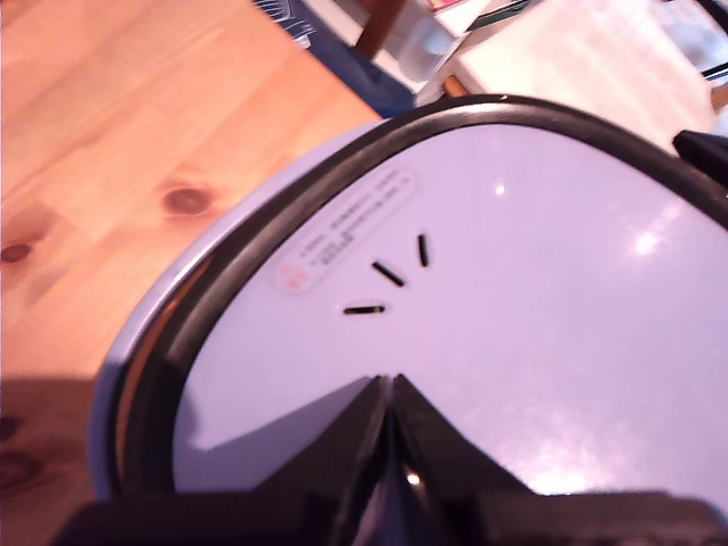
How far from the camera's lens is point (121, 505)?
5.8 cm

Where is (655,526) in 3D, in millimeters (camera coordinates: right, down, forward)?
(29, 26, 52)

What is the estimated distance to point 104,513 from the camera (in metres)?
0.06

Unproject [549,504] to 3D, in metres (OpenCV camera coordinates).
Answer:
(0.019, 0.025, 0.055)

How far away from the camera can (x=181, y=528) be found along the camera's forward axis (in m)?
0.05

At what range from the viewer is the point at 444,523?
0.07 meters

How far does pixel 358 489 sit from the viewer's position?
0.09 m

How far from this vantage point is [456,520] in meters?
0.07

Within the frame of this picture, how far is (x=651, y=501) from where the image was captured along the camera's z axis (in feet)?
0.18

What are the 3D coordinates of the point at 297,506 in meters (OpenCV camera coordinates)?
(-0.008, 0.026, 0.057)

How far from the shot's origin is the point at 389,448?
4.70 inches

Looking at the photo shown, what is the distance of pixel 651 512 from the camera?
0.176ft
